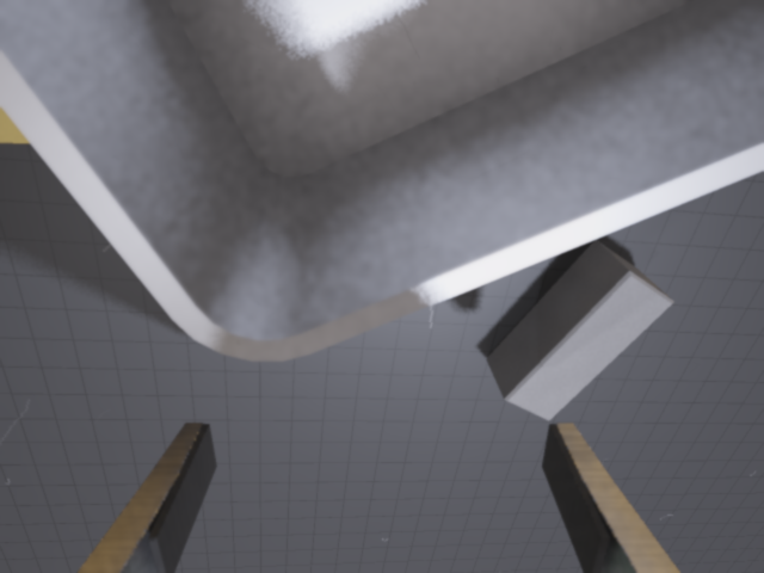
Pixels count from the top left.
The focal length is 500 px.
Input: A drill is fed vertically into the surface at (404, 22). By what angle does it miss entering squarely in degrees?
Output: 0
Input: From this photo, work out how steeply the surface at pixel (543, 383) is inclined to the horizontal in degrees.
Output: 0
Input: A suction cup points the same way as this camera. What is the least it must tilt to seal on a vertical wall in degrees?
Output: 59
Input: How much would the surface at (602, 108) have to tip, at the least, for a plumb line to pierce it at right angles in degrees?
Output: 90
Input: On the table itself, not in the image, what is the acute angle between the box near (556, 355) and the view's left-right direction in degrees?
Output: 56
